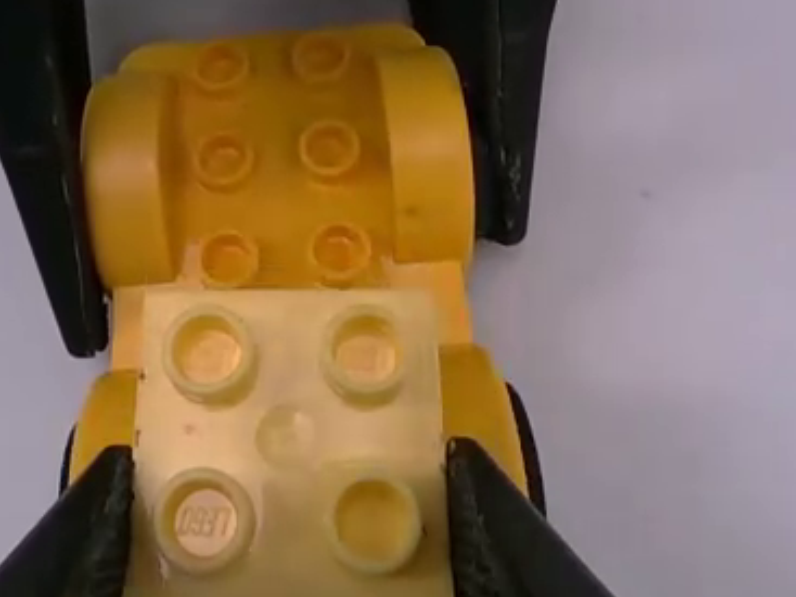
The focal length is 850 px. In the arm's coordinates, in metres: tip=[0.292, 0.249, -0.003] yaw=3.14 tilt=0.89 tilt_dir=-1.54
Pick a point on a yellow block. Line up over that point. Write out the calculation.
Yellow block: pixel (287, 463)
Going straight down, the gripper lands at: (295, 491)
Gap right in the picture ≈ 0.000 m
Gap up in the picture ≈ 0.002 m
Picture right, in the arm's axes = (cos(yaw), sin(yaw)) = (cos(3.14), sin(3.14)) = (-1.000, 0.002)
Picture up, in the arm's axes = (-sin(yaw), cos(yaw)) = (-0.002, -1.000)
Move = gap right · picture right + gap up · picture up = 0.000 · (-1.000, 0.002) + 0.002 · (-0.002, -1.000) = (0.000, -0.002) m
Goal = tip + move = (0.292, 0.249) + (0.000, -0.002) = (0.292, 0.247) m
Distance to move = √(0.000² + (-0.002)²) = 0.002 m
Lined up before the move (within 0.02 m)? 0.002 < 0.02, so yes
